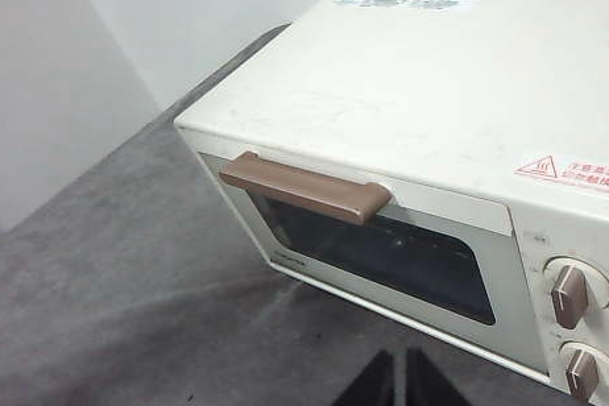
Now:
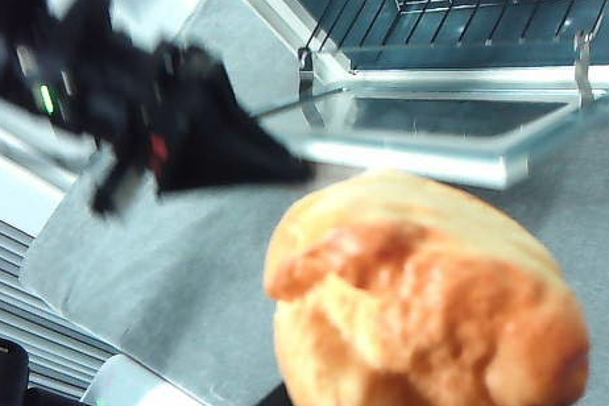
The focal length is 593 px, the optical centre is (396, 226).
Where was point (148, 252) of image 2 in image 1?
[30, 367]
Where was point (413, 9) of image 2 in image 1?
hidden
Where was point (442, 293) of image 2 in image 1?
out of view
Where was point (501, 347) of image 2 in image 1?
out of view
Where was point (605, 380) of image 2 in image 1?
out of view
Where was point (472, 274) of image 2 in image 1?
out of view
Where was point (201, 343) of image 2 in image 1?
out of view
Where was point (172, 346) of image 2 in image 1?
out of view
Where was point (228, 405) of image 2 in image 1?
out of view
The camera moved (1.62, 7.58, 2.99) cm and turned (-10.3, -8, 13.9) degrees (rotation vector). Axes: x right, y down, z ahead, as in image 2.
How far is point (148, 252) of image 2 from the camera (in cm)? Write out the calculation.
Match in image 1: (30, 367)
Lens distortion: small
Corrected for the turn = (30, 367) rotated by (10.3, 8, -13.9) degrees = (173, 318)
Parallax in y = 318 - 252 = 66 px
Pixels from centre = 318 - 226 = 92 px
Depth = (focal length * move down - pixels from centre * move ahead) / parallax = (593 * 7.58 - 92 * 2.99) / 66 = (4494.94 - 275.08) / 66 = 4219.86 / 66 = 63.9 cm
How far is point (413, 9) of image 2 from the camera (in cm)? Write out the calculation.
Match in image 1: hidden, so can't triangulate
Depth by eye ~ 54.8 cm
